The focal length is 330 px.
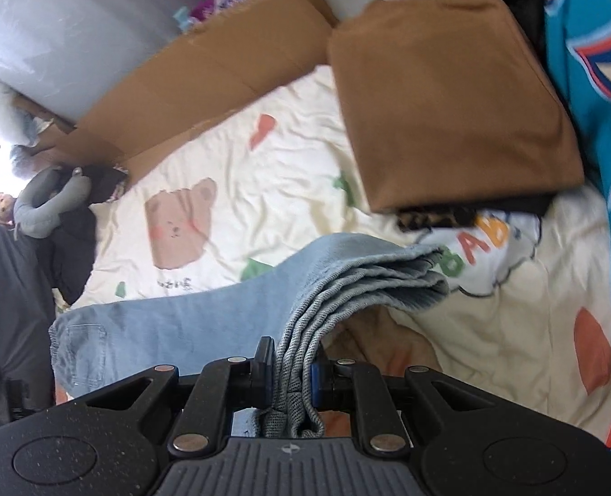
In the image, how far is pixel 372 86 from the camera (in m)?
0.364

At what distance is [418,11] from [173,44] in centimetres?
44.9

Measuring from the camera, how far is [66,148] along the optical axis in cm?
79.2

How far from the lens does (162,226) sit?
657mm

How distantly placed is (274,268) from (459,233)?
257mm

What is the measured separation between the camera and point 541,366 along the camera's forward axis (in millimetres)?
274

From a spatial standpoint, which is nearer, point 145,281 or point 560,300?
point 560,300

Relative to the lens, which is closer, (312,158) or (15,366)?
(312,158)

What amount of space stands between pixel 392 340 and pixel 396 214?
0.490ft

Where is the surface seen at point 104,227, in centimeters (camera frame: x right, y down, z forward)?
(-53.1, -6.2, 77.2)

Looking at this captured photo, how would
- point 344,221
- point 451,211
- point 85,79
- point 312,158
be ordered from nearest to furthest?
1. point 451,211
2. point 344,221
3. point 312,158
4. point 85,79

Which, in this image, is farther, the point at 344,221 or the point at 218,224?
the point at 218,224

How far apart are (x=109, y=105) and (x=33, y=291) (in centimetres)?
57.4

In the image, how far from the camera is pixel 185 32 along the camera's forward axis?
514 millimetres

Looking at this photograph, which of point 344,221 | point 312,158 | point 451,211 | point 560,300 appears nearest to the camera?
point 560,300

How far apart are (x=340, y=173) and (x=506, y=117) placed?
0.243m

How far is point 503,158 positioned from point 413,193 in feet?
0.381

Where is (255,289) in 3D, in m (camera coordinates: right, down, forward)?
(-0.073, 0.061, 0.483)

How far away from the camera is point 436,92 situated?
33.0 centimetres

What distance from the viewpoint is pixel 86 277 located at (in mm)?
751

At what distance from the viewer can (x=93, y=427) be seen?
0.165 feet

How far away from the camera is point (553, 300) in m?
0.280

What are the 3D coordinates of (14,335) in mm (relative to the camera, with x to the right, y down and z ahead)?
(-849, 240, 671)
